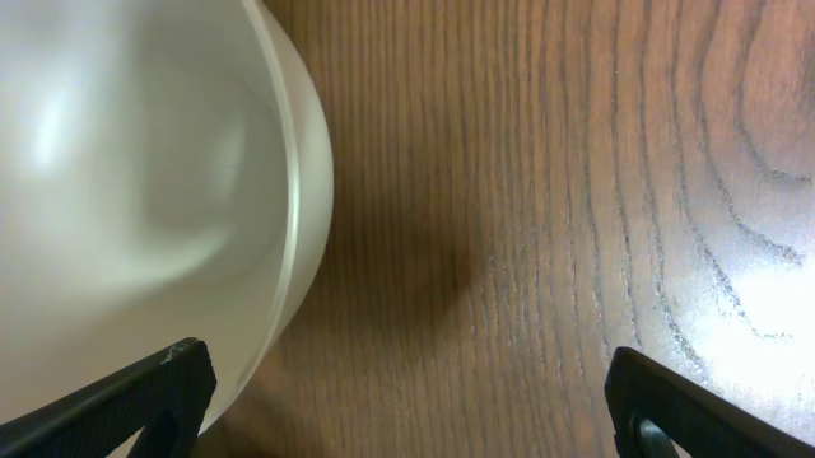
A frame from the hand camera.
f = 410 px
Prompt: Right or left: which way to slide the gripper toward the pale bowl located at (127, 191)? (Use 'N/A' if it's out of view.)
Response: left

